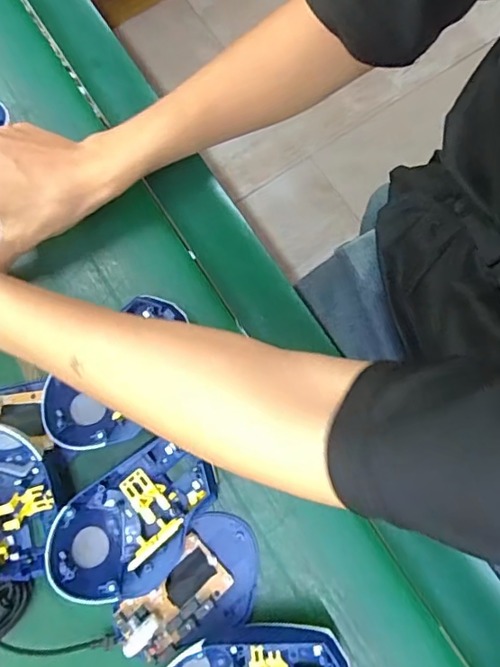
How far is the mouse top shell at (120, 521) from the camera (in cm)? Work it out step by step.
Edge pixels: (179, 448), (62, 597)
Physical span ≈ 12.9 cm
Span in pixels = √((179 − 62)² + (597 − 448)²) = 189 px
Focal length ≈ 500 px
Depth = focal length × physical span ÷ span in pixels = 500 × 12.9 ÷ 189 = 34.1 cm
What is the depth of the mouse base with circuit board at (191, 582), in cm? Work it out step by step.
Edge pixels: (246, 522), (129, 658)
Physical span ≈ 12.0 cm
Span in pixels = √((246 − 129)² + (658 − 522)²) = 179 px
Depth = focal length × physical span ÷ span in pixels = 500 × 12.0 ÷ 179 = 33.5 cm
